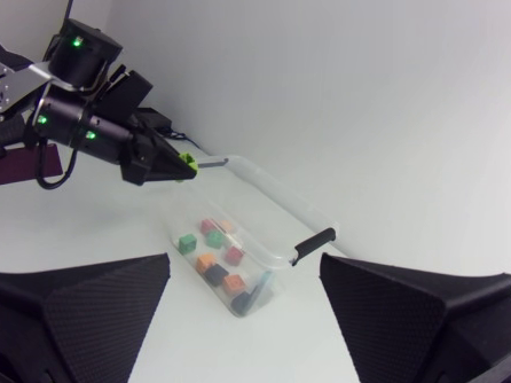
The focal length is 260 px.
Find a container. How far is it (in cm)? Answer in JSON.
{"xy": [237, 204], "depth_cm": 57.7}
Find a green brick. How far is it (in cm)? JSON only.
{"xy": [188, 241], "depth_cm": 46.9}
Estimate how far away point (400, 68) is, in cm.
49.0
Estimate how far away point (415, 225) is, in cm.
53.7
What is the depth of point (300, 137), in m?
0.730
